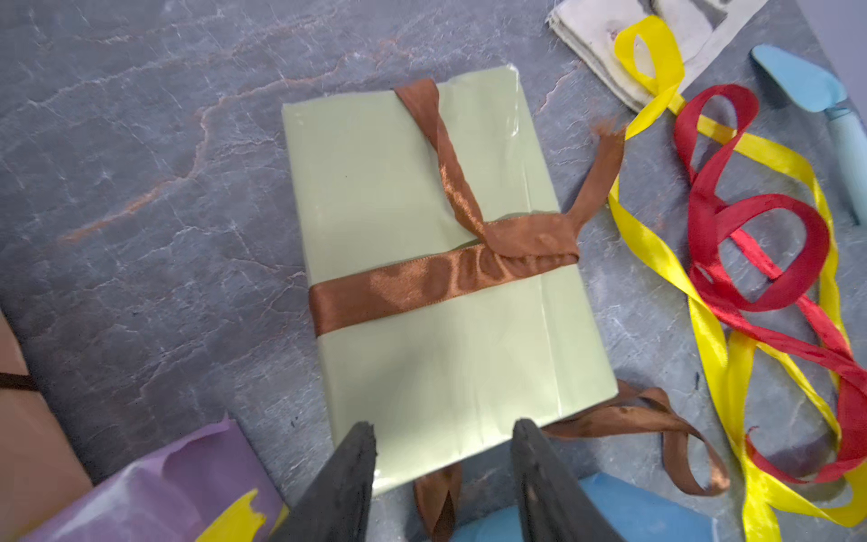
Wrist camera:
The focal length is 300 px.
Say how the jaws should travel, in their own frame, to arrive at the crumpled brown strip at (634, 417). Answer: 134 millimetres to the right / 90 millimetres down / 78 millimetres forward
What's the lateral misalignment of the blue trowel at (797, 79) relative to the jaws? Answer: 343 millimetres to the right
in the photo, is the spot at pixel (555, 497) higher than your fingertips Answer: no
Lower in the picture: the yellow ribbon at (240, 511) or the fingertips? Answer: the yellow ribbon at (240, 511)
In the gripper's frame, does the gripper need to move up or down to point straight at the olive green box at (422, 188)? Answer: up
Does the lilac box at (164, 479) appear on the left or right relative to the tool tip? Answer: left
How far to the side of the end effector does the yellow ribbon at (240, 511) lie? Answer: 71 millimetres to the left
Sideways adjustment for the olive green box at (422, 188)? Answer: 7 millimetres to the left
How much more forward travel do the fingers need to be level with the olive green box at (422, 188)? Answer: 90 millimetres
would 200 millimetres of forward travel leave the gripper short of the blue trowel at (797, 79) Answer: yes
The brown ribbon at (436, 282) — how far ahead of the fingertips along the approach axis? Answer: 63 millimetres
